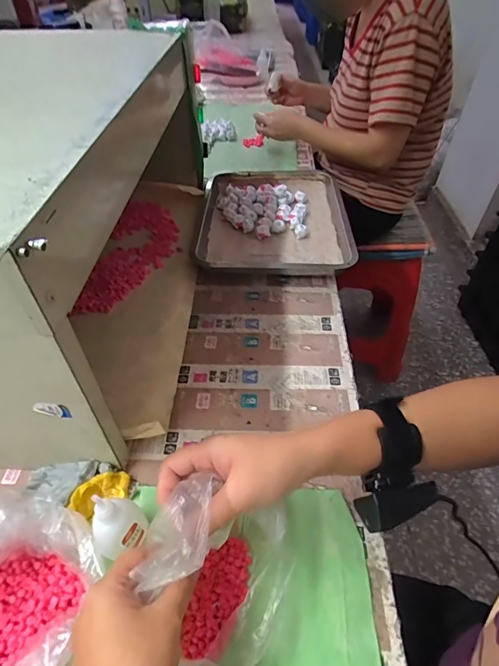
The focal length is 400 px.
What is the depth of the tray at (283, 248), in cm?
70.6
